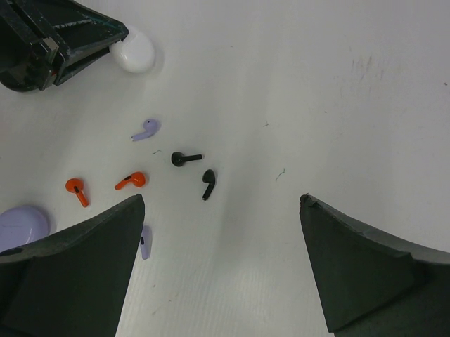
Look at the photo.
[request] which is closer to the gripper fingertips, the lilac earbud at pixel (152, 126) or the black earbud at pixel (209, 175)?
[reply] The black earbud
[request] To keep away from the red earbud at pixel (136, 178), should the gripper head left or head right?
[reply] Right
[request] is the lilac earbud at pixel (152, 126) down or up from the red earbud at pixel (136, 178) in the frame
[reply] Up
